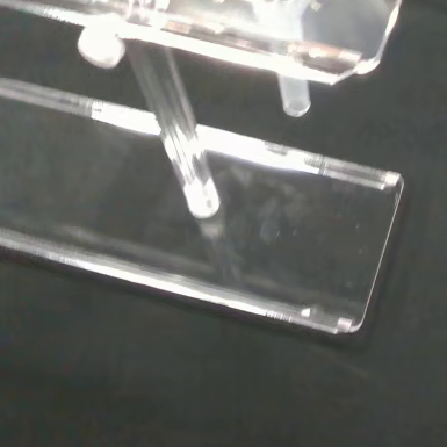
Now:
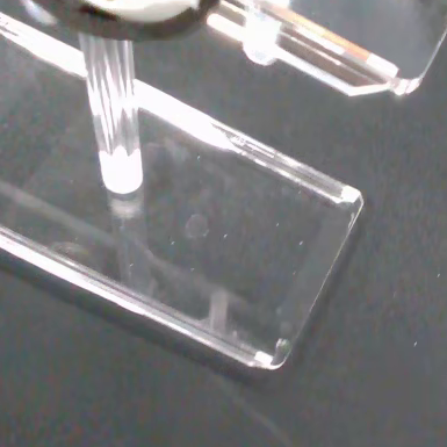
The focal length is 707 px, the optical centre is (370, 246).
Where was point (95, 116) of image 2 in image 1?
[172, 160]
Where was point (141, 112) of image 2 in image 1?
[207, 152]
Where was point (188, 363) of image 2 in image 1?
[285, 339]
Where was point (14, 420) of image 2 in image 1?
[159, 406]
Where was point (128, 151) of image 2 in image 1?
[203, 181]
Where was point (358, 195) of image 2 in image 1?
[398, 178]
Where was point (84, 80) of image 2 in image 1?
[160, 136]
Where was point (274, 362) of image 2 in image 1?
[353, 326]
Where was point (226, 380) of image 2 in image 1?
[319, 347]
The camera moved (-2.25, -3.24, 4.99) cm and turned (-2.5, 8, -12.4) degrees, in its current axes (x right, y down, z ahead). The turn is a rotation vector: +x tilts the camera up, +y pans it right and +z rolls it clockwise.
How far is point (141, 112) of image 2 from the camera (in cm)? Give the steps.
Match in image 1: (207, 152)
Lens distortion: small
Corrected for the turn = (207, 152) rotated by (2.5, -8, 12.4) degrees = (127, 70)
Disparity in y = 70 - 112 = -42 px
Pixels from centre = 70 - 246 = -176 px
Depth = (focal length * move down - pixels from centre * move ahead) / disparity = (707 * (-3.24) - (-176) * 4.99) / (-42) = (-2290.68 - (-878.24)) / (-42) = -1412.44 / (-42) = 33.6 cm
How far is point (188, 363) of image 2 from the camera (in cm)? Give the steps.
Match in image 1: (285, 339)
Lens distortion: small
Corrected for the turn = (285, 339) rotated by (2.5, -8, 12.4) degrees = (168, 278)
Disparity in y = 278 - 363 = -85 px
Pixels from centre = 278 - 246 = 32 px
Depth = (focal length * move down - pixels from centre * move ahead) / disparity = (707 * (-3.24) - 32 * 4.99) / (-85) = (-2290.68 - 159.68) / (-85) = -2450.36 / (-85) = 28.8 cm
